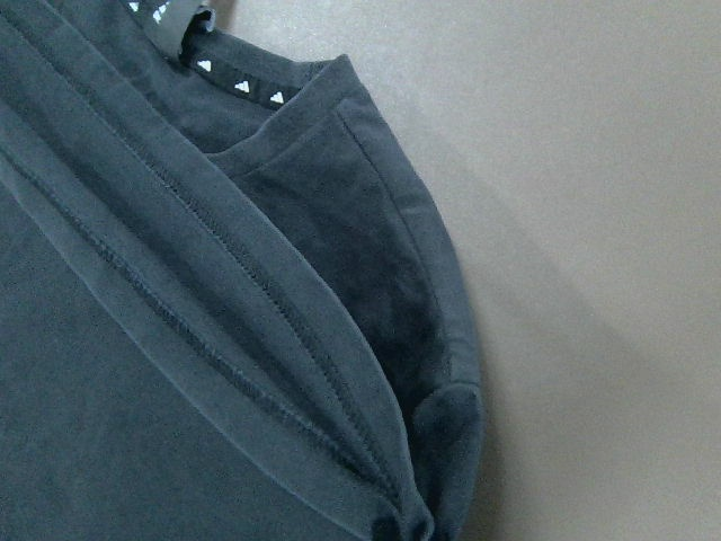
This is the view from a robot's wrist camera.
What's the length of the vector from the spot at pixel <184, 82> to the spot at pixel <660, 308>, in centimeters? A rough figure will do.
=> 22 cm.
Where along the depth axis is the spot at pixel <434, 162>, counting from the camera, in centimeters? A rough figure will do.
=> 22 cm.
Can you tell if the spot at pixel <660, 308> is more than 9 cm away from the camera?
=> Yes.
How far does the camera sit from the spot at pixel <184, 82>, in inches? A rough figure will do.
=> 9 in.
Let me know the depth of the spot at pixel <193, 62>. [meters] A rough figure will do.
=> 0.24 m.
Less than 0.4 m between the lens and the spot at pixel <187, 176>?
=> Yes.
